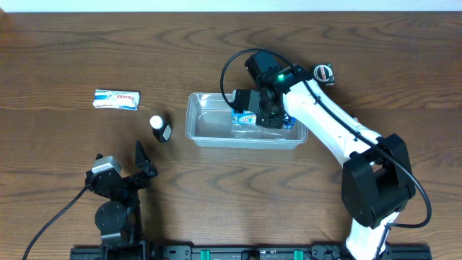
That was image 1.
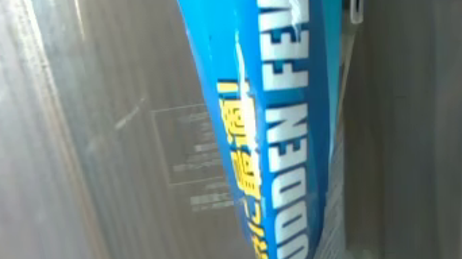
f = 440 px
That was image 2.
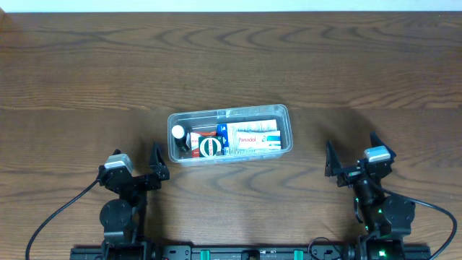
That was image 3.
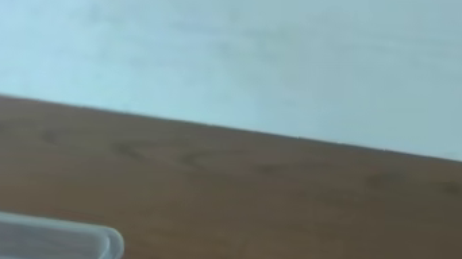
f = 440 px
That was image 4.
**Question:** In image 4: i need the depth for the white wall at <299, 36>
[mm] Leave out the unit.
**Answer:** 559

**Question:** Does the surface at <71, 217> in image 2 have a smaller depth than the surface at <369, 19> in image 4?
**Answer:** Yes

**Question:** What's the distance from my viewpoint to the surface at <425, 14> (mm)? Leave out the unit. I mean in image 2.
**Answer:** 152

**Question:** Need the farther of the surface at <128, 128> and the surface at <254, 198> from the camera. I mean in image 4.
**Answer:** surface at <128, 128>

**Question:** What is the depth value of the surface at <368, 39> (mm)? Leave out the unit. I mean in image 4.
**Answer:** 532

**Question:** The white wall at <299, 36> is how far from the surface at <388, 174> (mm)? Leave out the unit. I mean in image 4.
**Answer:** 208

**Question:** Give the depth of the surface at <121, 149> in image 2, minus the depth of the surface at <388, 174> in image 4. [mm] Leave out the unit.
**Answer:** -355

